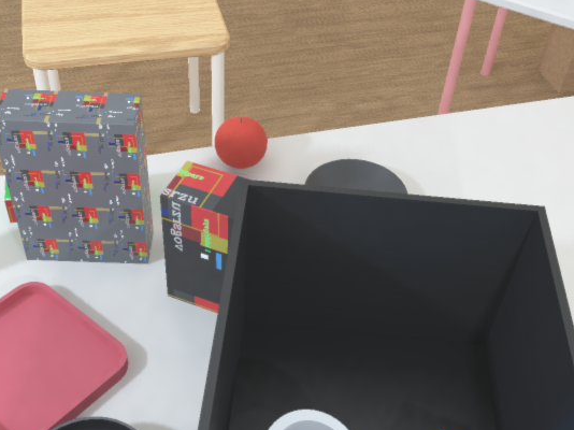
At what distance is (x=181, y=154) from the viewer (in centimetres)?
113.6

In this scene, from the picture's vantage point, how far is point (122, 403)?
0.826 meters

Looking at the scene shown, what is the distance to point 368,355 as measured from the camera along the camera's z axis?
35.01 inches

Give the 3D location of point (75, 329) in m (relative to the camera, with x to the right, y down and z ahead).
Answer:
(-0.246, 0.133, 0.890)

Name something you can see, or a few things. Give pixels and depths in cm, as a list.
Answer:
- tray (24, 367): 84.8 cm
- box (198, 232): 84.0 cm

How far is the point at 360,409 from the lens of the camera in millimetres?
836

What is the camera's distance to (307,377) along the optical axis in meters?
0.862

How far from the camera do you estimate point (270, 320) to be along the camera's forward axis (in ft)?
2.978

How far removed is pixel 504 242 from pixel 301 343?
259mm

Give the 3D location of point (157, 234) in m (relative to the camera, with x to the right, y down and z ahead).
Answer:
(-0.171, 0.026, 1.014)

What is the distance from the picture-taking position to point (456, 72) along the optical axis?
2084 mm

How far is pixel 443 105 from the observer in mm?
2160

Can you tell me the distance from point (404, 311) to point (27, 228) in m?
0.461
